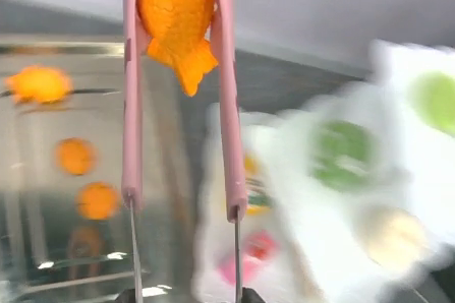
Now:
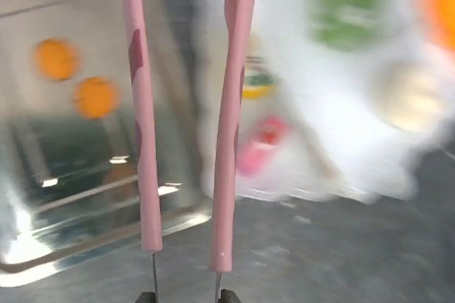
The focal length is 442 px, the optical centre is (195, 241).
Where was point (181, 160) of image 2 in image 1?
[174, 264]
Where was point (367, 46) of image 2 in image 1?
[357, 190]
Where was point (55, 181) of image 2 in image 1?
[51, 264]
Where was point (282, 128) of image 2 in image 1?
[272, 246]
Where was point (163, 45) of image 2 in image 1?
[175, 156]
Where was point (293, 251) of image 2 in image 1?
out of view
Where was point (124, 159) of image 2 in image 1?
[121, 256]
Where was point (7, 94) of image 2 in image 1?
[25, 173]
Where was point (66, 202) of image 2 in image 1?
[58, 287]
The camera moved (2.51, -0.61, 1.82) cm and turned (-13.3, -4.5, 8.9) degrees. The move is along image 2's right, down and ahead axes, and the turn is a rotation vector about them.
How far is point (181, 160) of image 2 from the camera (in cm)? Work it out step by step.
Same point in image 1: (174, 264)
Lens distortion: small
With the camera's turn undone = (174, 264) rotated by (13.3, 4.5, -8.9) degrees = (204, 161)
Parallax in x = 204 - 181 = 23 px
Pixels from centre = 204 - 195 = 9 px
Depth = (focal length · move right - pixels from centre · move ahead) / parallax = (442 · 2.51 - 9 · 1.82) / 23 = (1109.42 - 16.38) / 23 = 1093.04 / 23 = 47.5 cm
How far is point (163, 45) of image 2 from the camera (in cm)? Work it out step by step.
Same point in image 1: (175, 156)
Lens distortion: small
With the camera's turn undone = (175, 156) rotated by (13.3, 4.5, -8.9) degrees = (187, 45)
Parallax in x = 187 - 163 = 24 px
Pixels from centre = 187 - 195 = -8 px
Depth = (focal length · move right - pixels from centre · move ahead) / parallax = (442 · 2.51 - (-8) · 1.82) / 24 = (1109.42 - (-14.56)) / 24 = 1123.98 / 24 = 46.8 cm
